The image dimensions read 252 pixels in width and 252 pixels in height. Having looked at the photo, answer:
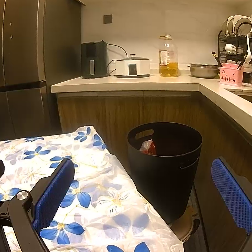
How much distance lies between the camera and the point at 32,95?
3.206 ft

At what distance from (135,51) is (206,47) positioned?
67.1 cm

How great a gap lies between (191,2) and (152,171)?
5.004 ft

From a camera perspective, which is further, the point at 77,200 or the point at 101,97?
the point at 101,97

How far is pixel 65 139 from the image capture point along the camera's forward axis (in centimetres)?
67.5

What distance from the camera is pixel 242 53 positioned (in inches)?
36.19

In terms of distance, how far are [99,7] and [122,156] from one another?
1.360 m

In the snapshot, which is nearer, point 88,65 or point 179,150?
point 179,150

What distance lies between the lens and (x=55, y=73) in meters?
1.096

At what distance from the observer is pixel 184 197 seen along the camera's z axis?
0.479 m

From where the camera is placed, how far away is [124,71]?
119.0cm

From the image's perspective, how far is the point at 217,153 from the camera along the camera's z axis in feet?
2.196

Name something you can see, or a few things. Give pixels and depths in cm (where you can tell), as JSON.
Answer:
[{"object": "L-shaped counter", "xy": [237, 99]}, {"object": "oil bottle", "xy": [168, 59], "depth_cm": 119.7}, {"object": "black round trash bin", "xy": [165, 167], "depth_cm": 39.2}]

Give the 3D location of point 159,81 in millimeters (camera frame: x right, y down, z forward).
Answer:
(206, -273, 986)

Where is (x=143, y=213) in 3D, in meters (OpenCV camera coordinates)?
(0.032, 0.183, 0.314)

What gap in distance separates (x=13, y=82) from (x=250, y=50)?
1.719 metres

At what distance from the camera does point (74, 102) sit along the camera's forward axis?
1096 millimetres

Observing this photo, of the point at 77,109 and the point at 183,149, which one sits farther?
the point at 77,109
